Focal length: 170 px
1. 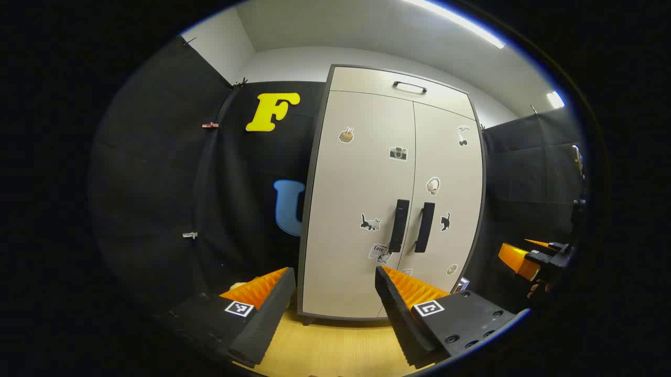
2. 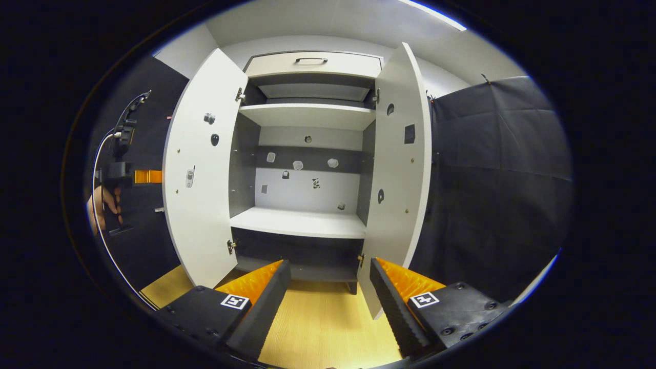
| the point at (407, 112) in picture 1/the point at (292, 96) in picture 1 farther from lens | The point at (292, 96) in picture 1. |
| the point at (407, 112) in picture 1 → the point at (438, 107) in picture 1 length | 0.13 metres. |
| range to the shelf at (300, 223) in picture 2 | 0.59 metres. |
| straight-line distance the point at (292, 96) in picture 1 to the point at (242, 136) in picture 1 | 0.39 metres. |
